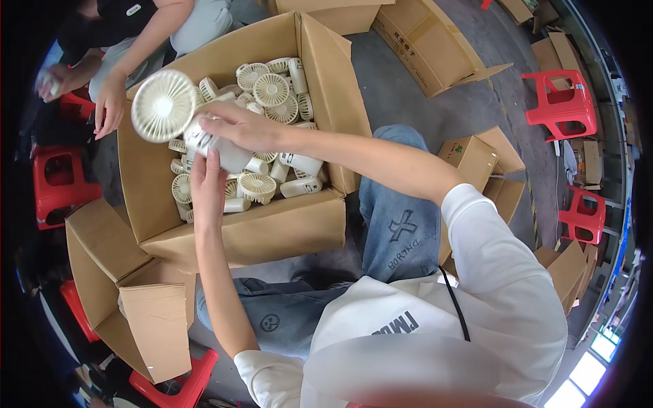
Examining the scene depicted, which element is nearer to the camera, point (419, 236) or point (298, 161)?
point (419, 236)

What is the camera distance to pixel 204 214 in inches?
9.74

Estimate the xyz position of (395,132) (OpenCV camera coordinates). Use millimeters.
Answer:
(103, -119, 312)

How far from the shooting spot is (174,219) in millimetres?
489

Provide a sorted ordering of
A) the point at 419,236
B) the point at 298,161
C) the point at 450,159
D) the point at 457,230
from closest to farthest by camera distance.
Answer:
the point at 457,230, the point at 419,236, the point at 298,161, the point at 450,159

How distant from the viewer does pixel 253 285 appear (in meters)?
0.41

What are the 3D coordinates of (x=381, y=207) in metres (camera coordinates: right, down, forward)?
(0.086, 0.003, 0.354)

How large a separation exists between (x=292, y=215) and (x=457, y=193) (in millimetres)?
290

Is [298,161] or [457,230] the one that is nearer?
[457,230]

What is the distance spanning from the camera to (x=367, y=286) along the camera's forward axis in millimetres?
335

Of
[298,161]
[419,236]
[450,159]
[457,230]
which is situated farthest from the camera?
[450,159]

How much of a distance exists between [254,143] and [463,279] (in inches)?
12.59

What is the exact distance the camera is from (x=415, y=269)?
36.1 centimetres

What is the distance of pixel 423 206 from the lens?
32.9 cm

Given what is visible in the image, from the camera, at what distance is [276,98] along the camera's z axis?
1.430 feet

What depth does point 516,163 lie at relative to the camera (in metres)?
0.46

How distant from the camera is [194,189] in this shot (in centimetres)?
24.0

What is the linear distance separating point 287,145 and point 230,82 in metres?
0.42

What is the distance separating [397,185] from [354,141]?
0.09 m

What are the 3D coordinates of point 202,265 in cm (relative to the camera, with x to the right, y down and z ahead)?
(-19.0, 8.8, 25.6)

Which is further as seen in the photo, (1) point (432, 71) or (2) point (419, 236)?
(1) point (432, 71)

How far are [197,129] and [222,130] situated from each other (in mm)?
43

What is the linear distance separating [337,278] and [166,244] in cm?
52.0
